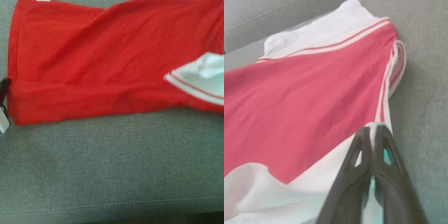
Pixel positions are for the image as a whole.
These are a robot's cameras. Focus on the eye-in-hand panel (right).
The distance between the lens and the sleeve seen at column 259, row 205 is 14.1 centimetres.
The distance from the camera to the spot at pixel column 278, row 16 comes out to 51.3 centimetres.
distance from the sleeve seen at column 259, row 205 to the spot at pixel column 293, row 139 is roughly 5.6 centimetres
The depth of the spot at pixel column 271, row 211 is 13.9 centimetres.
